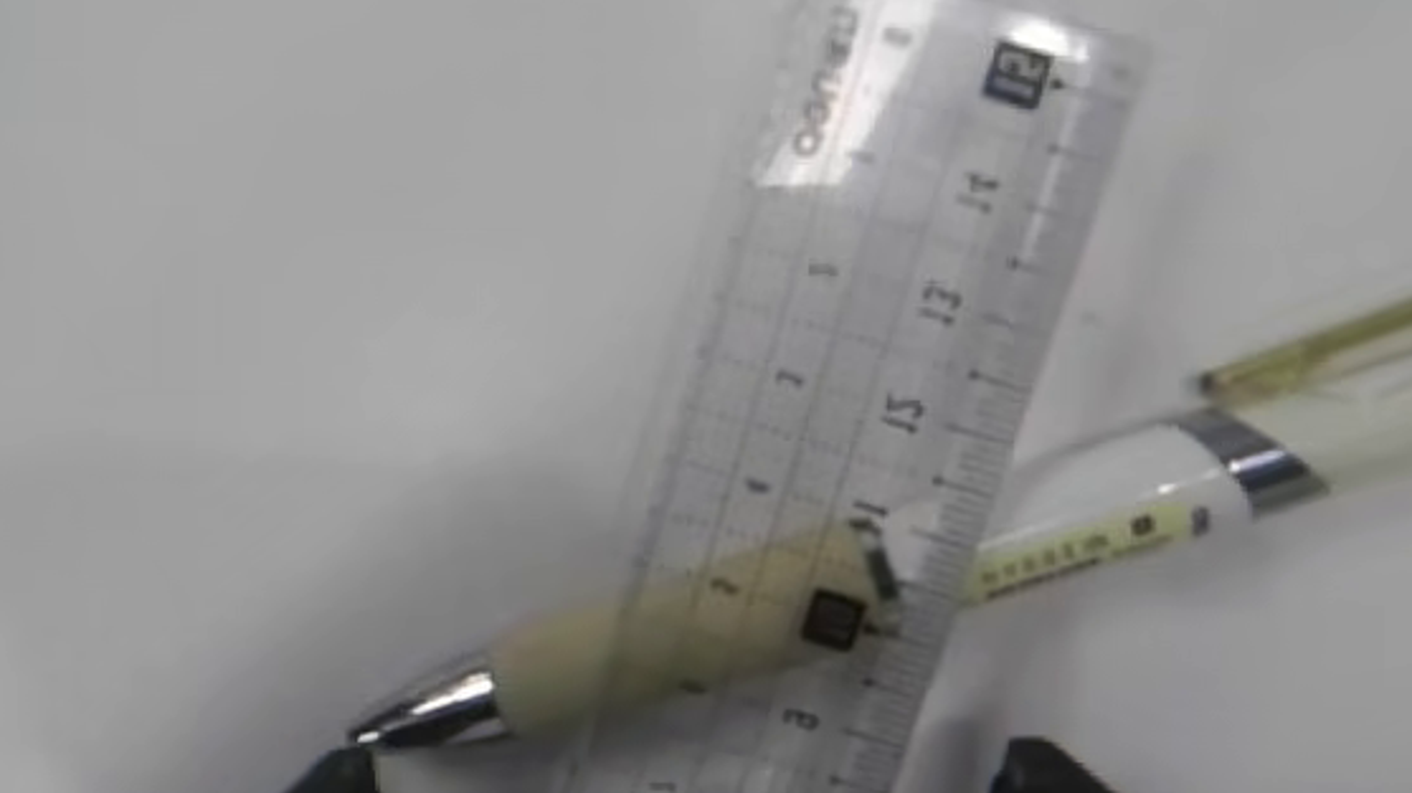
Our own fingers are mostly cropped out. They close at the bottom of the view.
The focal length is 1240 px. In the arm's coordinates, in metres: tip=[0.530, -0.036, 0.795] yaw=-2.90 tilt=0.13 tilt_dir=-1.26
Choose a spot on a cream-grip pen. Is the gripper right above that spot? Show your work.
Cream-grip pen: at (880, 594)
Spot straight below the gripper: (677, 780)
Offset right in the picture ≈ 0.019 m
Offset up in the picture ≈ 0.019 m
Picture right, in the arm's axes = (cos(yaw), sin(yaw)) = (cos(-2.90), sin(-2.90)) = (-0.971, -0.239)
Picture up, in the arm's axes = (-sin(yaw), cos(yaw)) = (0.239, -0.971)
Move = offset right × picture right + offset up × picture up = 0.019 × (-0.971, -0.239) + 0.019 × (0.239, -0.971) = (-0.014, -0.023) m
New position = tip + move = (0.530, -0.036) + (-0.014, -0.023) = (0.516, -0.059) m
Distance to move = √((-0.014)² + (-0.023)²) = 0.027 m
Lined up (within 0.02 m)? 0.027 ≥ 0.02, so no
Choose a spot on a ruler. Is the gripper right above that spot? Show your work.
Ruler: at (850, 543)
Spot straight below the gripper: (677, 780)
Offset right in the picture ≈ 0.016 m
Offset up in the picture ≈ 0.024 m
Picture right, in the arm's axes = (cos(yaw), sin(yaw)) = (cos(-2.90), sin(-2.90)) = (-0.971, -0.239)
Picture up, in the arm's axes = (-sin(yaw), cos(yaw)) = (0.239, -0.971)
Move = offset right × picture right + offset up × picture up = 0.016 × (-0.971, -0.239) + 0.024 × (0.239, -0.971) = (-0.010, -0.027) m
New position = tip + move = (0.530, -0.036) + (-0.010, -0.027) = (0.520, -0.063) m
Distance to move = √((-0.010)² + (-0.027)²) = 0.029 m
Lined up (within 0.02 m)? 0.029 ≥ 0.02, so no
